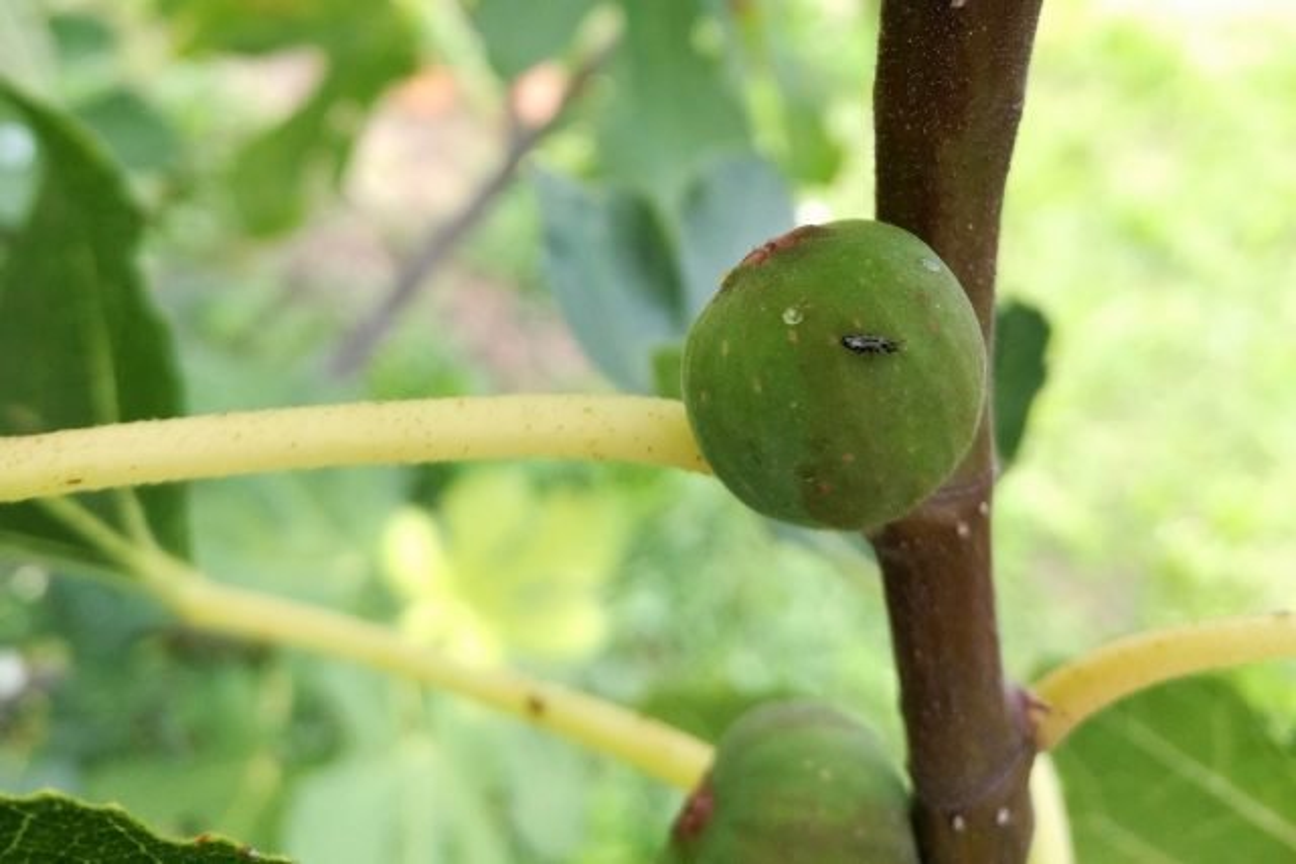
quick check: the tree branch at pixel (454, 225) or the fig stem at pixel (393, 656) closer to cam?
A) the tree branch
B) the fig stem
B
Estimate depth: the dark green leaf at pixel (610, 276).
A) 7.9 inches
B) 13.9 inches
B
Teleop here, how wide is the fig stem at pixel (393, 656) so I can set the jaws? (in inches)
0.2 inches
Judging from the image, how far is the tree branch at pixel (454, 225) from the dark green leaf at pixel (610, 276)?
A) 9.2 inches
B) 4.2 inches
A
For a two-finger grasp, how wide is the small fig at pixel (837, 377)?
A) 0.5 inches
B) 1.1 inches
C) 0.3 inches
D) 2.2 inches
B
